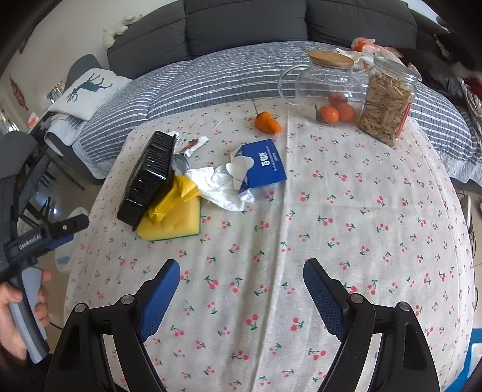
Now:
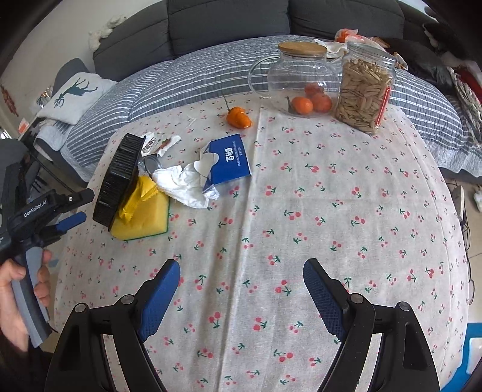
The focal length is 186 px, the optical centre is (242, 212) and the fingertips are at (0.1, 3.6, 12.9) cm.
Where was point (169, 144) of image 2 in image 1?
[196, 145]
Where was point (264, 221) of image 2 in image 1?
[300, 226]
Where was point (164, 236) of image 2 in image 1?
[196, 238]
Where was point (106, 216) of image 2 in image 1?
[133, 215]
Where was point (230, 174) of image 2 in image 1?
[267, 179]
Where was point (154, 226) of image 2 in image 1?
[186, 228]
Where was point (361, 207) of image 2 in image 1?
[385, 215]
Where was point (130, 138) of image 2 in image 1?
[160, 136]
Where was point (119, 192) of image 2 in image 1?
[152, 191]
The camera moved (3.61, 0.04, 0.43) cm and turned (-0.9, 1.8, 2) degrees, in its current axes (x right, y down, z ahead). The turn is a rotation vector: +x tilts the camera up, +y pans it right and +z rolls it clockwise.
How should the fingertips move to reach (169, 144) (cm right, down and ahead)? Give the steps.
Match in image 1: (196, 145)
Lens distortion: too large to triangulate
Depth ≈ 30.0 cm
Right of the camera ≈ -13.2 cm
Down from the camera ≈ -12.1 cm
From the fingertips = (right, down, depth) − fingertips = (-13.2, -12.1, 30.0) − (0.1, 3.6, 12.9) = (-13.3, -15.7, 17.1) cm
Between the fingers? no
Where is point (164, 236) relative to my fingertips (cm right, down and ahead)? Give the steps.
Match in image 1: (196, 238)
Lens distortion: too large to triangulate
Depth ≈ 22.7 cm
Right of the camera ≈ -10.2 cm
Down from the camera ≈ 3.1 cm
From the fingertips = (right, down, depth) − fingertips = (-10.2, 3.1, 22.7) − (0.1, 3.6, 12.9) = (-10.3, -0.5, 9.8) cm
Between the fingers? no
